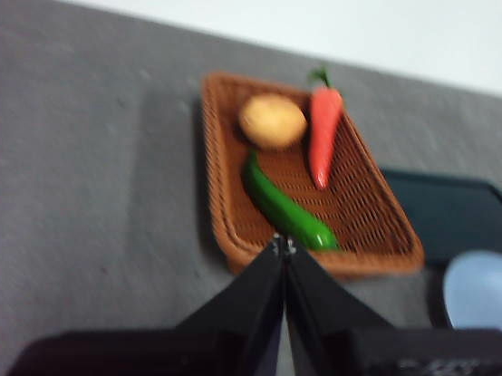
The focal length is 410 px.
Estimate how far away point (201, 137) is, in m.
0.498
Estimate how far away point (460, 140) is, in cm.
74.2
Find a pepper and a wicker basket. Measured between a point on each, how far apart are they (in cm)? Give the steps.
Pepper: pixel (284, 207), depth ~ 39.7 cm
Wicker basket: pixel (225, 220), depth ~ 32.4 cm
Gap in the image plane ~ 4.7 cm
Depth gap = 39.7 - 32.4 = 7.3 cm
Total distance = sqrt(gap in the image plane**2 + depth gap**2) = sqrt(4.7**2 + 7.3**2) = 8.7 cm
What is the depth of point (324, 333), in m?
0.075
